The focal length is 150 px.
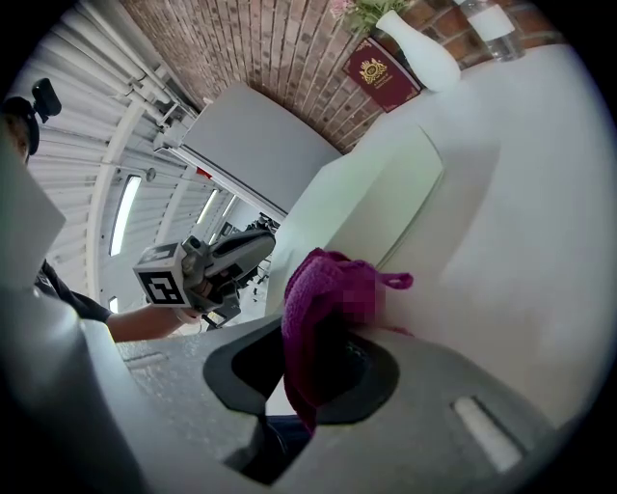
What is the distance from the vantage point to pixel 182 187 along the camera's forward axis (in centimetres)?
266.8

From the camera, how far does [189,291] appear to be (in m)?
0.148

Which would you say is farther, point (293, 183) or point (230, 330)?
point (293, 183)

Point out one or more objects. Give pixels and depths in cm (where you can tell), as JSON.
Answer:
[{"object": "cloth", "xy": [318, 299], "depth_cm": 8.8}, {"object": "board", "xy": [375, 206]}]

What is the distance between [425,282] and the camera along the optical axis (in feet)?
0.295

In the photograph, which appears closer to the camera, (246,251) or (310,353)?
(310,353)

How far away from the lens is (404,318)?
0.093m

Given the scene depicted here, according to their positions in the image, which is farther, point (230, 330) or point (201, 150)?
point (201, 150)

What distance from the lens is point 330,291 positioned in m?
0.089

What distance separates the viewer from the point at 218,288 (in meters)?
0.186

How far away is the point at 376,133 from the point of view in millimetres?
366

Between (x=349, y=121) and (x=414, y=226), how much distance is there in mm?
757

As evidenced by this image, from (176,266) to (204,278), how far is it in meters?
0.038

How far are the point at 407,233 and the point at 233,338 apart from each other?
0.163 m

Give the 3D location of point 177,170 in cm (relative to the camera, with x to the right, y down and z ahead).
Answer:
(-257.7, -147.8, 227.6)

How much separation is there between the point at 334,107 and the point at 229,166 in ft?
2.025

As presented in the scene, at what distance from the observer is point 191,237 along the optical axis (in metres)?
0.190

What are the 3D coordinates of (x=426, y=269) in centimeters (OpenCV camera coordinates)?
(9.8, 2.2, 9.4)
